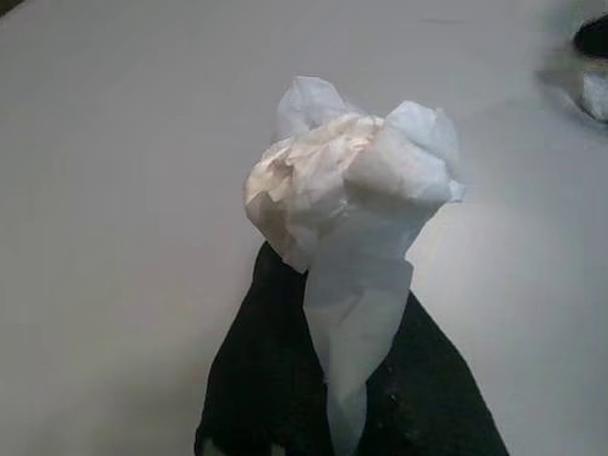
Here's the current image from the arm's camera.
Q: What is the distance between the camera and the tissue wad at (350, 176)? In centimeters, please. Answer in JSON.
A: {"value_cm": 6.3}
Q: What is the distance between the camera and the point at (383, 383)? In centimeters, please. Answer in JSON.
A: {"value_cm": 6.2}
Q: What is the distance between the camera and the point at (362, 273)? In centimeters, please. Answer in JSON.
A: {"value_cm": 6.5}
Q: What is the distance between the camera and the point at (360, 176)? In centimeters, please. Answer in JSON.
A: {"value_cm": 6.3}
Q: What is the distance between the camera and the point at (499, 338)? In centimeters, please. Answer in JSON.
A: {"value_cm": 17.0}
Q: What is the distance between the camera and the point at (377, 352)? In centimeters, please. Answer in JSON.
A: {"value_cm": 6.3}
Q: Looking at this photo, what's the depth of the point at (286, 143)? In centimeters, please. Answer in JSON.
A: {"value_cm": 7.7}
